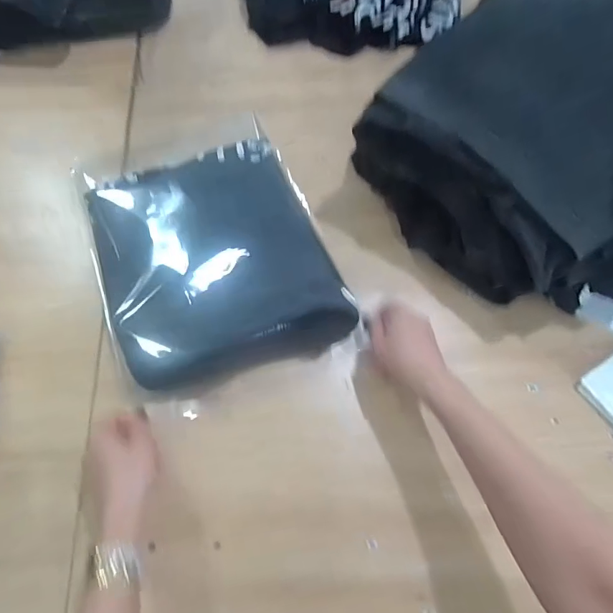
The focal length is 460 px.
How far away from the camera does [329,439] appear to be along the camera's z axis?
0.520 m

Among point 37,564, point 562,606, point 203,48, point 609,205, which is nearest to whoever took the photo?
point 562,606

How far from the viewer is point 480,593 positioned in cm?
46.7

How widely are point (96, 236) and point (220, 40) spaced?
1.395ft

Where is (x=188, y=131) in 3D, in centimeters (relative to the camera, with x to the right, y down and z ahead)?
(-18.1, -26.7, 67.4)

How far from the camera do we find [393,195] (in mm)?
592

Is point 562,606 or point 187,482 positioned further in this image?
point 187,482

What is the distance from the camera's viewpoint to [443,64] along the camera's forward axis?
497 millimetres

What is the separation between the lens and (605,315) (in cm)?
58.9

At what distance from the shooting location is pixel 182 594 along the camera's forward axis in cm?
45.2

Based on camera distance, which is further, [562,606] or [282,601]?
[282,601]

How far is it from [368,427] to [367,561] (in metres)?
0.129

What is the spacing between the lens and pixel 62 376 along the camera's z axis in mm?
522

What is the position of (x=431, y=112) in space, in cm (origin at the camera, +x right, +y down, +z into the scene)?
(12.9, -20.6, 50.2)

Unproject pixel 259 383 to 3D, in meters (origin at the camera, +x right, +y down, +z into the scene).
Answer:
(-0.056, 0.087, 0.522)

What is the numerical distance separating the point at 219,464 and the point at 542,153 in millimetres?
452

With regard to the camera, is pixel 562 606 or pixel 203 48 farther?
pixel 203 48

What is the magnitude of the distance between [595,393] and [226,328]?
16.19 inches

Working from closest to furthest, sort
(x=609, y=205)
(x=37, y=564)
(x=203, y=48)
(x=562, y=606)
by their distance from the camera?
(x=562, y=606) < (x=37, y=564) < (x=609, y=205) < (x=203, y=48)

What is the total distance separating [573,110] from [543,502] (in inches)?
13.97

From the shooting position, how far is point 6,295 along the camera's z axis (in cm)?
54.1

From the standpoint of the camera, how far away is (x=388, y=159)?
545 mm

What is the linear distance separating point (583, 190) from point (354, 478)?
371mm
